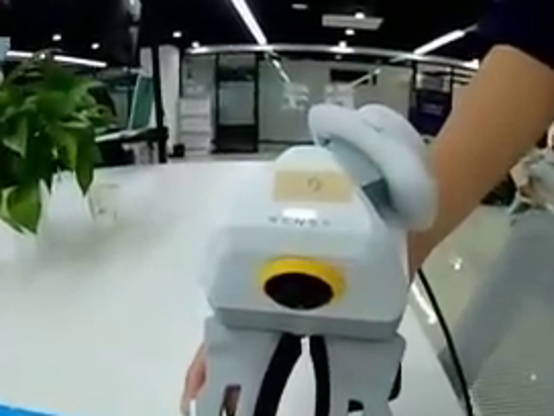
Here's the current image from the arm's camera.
Question: Depth-wise, which is further back, the surface at 290,68 or the surface at 416,221?
Answer: The surface at 290,68.

Question: how far away is the surface at 190,194 from the camera in this shot
Use centimeters.
Answer: 112.4 centimeters.

Question: Are the camera and the surface at 345,296 more than 7 centimeters apart? Return a boolean.
Answer: True

Question: From the camera's viewpoint, is the surface at 449,74 closer in than the surface at 267,384? Return a boolean.
Answer: False

Question: Check whether the distance from the camera to the surface at 259,223 is below 7 centimeters. Return a boolean.
Answer: False

